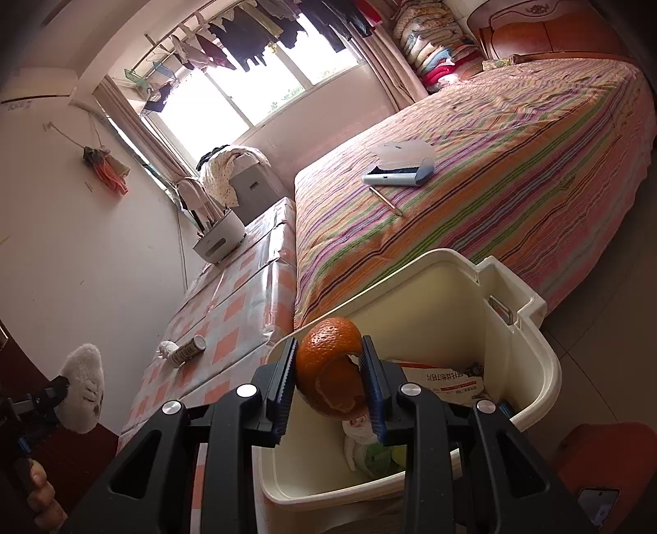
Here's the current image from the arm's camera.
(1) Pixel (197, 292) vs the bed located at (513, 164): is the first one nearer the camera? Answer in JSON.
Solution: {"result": false}
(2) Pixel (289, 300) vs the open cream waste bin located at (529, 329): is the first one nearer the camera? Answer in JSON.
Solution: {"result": false}
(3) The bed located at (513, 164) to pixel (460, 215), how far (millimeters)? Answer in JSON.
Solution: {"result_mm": 134}
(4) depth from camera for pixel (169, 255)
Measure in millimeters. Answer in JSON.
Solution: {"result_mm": 1258}
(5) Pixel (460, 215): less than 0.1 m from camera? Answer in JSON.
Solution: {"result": false}
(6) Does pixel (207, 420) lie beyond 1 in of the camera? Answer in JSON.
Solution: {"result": true}
